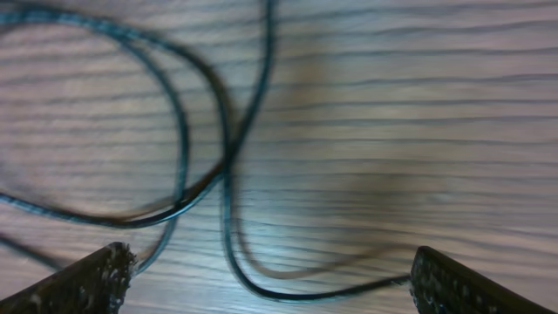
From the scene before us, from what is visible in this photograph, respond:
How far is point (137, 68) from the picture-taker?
12.7 centimetres

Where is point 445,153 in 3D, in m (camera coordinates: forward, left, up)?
(0.137, -0.082, 0.001)

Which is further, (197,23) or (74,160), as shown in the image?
(74,160)

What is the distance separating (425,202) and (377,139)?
4.5cm

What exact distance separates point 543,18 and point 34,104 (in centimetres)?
22.8

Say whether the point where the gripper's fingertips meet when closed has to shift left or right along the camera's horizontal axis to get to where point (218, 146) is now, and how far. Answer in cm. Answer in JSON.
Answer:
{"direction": "left", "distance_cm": 2.8}

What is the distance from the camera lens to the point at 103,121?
13.6 centimetres

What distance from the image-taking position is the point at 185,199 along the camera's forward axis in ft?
0.489

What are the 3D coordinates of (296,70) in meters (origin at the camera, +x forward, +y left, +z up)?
(0.125, -0.009, 0.038)

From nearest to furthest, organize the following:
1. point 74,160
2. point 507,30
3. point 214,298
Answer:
point 507,30 → point 74,160 → point 214,298

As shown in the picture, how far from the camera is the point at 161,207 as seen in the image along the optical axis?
15.1cm

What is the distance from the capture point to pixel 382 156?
13.8 centimetres

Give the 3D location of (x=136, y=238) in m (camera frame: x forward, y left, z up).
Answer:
(0.159, 0.079, -0.047)

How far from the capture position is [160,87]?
0.424ft

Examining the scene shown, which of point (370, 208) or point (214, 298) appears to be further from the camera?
point (214, 298)

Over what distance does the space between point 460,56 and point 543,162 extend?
0.071 meters

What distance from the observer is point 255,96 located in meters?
0.130

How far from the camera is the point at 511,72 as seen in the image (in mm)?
123

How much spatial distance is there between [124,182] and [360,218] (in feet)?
0.412

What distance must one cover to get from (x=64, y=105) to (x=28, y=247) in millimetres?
93

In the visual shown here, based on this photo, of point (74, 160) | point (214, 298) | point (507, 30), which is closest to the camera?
point (507, 30)

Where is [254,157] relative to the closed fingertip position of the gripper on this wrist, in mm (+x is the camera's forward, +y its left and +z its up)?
(45, 11, 34)

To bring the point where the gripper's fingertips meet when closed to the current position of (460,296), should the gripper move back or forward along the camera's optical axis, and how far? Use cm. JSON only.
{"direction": "back", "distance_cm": 2.2}

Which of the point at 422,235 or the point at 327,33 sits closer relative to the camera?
the point at 327,33

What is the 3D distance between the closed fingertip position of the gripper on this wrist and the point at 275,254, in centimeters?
6.8

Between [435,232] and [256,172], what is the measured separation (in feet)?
0.335

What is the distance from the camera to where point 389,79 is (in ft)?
0.413
